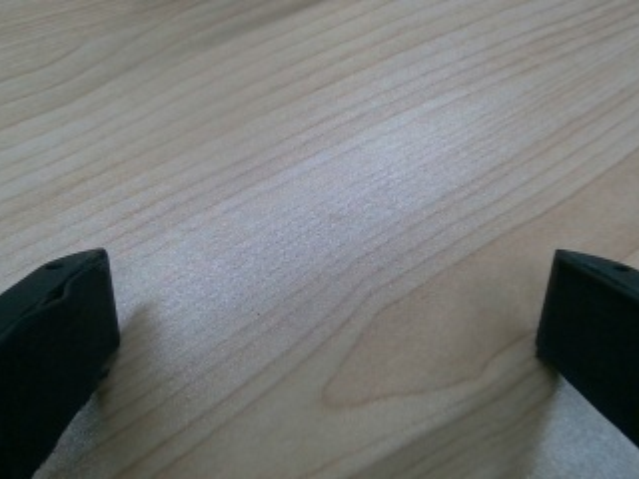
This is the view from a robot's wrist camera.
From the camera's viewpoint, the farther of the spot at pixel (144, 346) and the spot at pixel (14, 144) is the spot at pixel (14, 144).
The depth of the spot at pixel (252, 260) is 0.105 m.
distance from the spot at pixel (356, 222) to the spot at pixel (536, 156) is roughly 0.056 m
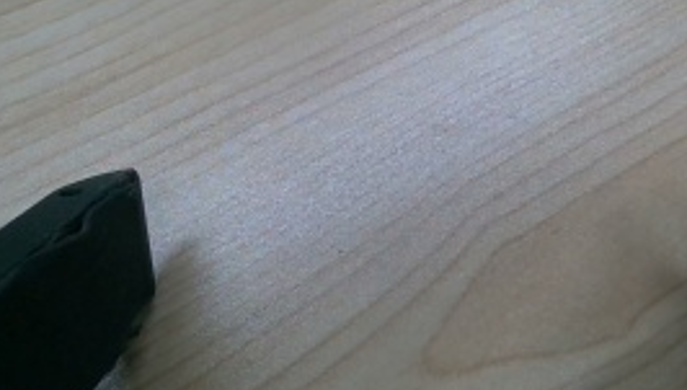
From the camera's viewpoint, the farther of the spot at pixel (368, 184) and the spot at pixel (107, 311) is the spot at pixel (368, 184).
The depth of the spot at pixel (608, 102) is 0.111 m.
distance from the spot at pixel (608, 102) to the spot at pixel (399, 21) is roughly 0.047 m
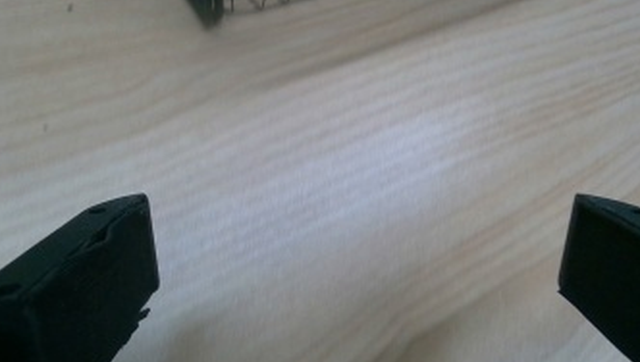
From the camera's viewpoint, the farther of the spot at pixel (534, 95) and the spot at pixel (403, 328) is the spot at pixel (534, 95).
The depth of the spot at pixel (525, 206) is 0.143 m.
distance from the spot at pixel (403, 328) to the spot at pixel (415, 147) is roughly 0.064 m
